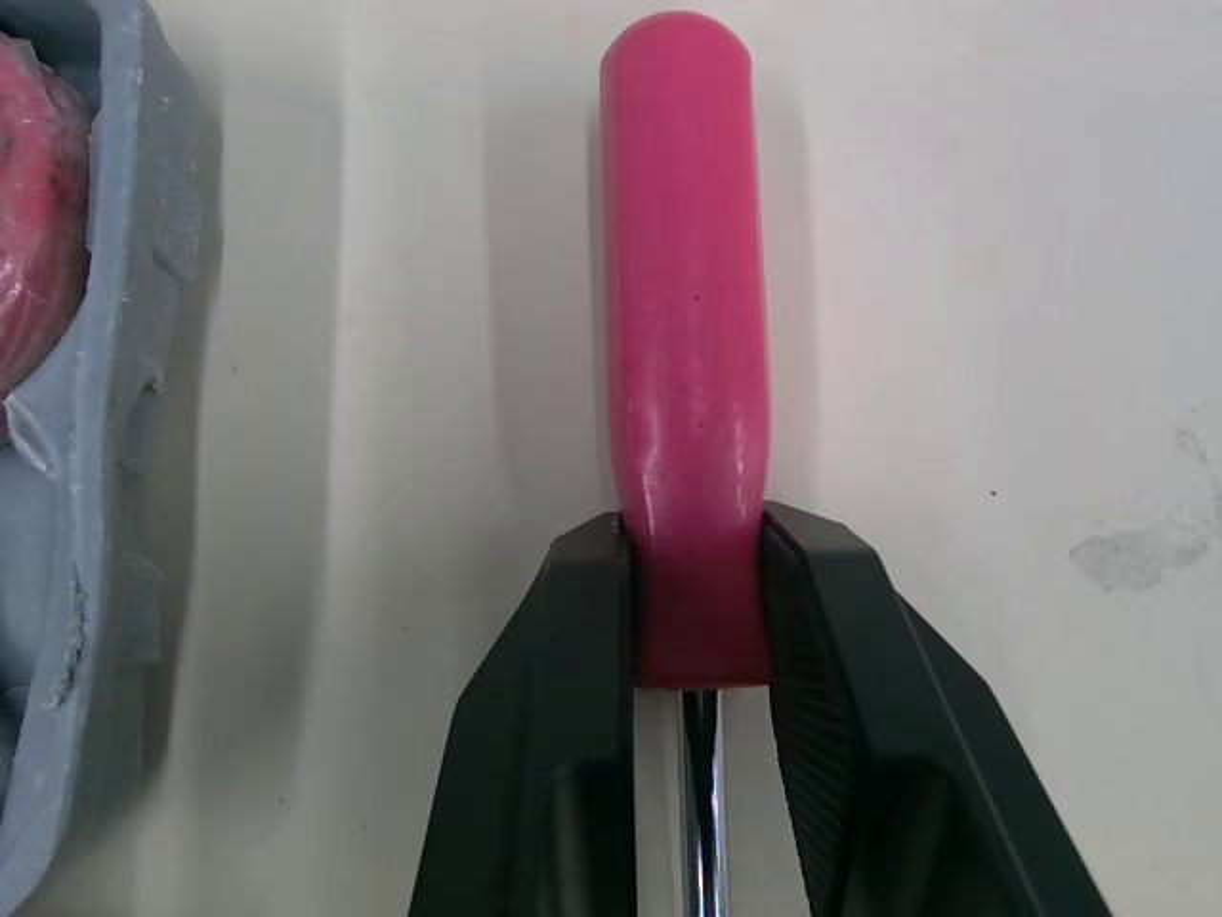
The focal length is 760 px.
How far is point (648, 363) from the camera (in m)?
0.092
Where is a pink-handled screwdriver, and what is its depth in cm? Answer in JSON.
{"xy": [690, 381], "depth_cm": 9.1}
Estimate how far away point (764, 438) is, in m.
0.093
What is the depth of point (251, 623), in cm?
10.1
